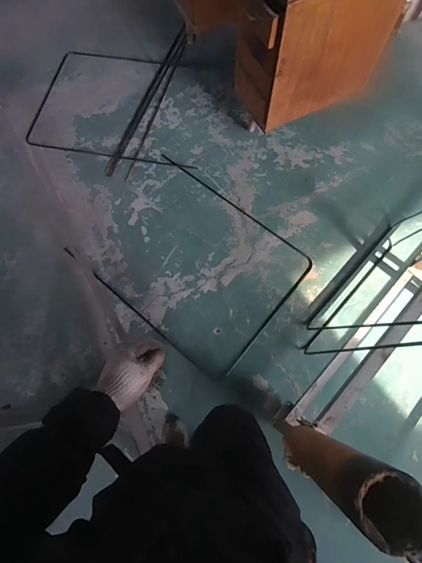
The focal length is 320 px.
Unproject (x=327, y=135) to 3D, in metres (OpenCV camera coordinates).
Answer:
(0.673, -0.846, 1.843)

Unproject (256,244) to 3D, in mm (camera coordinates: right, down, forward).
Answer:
(228, -185, 1612)

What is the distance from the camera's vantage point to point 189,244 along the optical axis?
5.307 ft

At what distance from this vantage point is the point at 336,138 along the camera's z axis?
72.47 inches

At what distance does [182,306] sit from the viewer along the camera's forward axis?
151.2cm

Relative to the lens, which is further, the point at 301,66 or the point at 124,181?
the point at 124,181

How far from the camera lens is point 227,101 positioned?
1.948 metres

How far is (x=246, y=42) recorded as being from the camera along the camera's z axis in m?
1.451

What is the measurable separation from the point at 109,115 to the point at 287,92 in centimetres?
104.3

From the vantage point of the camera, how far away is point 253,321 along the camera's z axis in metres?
1.469

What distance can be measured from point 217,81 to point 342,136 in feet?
2.739

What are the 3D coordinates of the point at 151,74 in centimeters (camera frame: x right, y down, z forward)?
(-37.8, -131.5, 202.4)

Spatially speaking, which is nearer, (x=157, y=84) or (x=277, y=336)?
(x=277, y=336)

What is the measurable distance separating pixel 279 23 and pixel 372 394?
1509mm

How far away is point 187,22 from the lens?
6.708 feet

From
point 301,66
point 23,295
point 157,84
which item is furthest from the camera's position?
point 157,84

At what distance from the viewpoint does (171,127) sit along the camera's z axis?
1.880 metres

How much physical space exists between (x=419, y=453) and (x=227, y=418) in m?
0.966

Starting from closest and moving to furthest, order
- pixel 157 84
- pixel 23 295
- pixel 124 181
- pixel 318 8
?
pixel 318 8
pixel 23 295
pixel 124 181
pixel 157 84

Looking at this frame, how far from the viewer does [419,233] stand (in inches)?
62.87

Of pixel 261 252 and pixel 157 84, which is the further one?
pixel 157 84

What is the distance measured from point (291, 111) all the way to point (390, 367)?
132.3 centimetres

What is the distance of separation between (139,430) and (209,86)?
77.57 inches
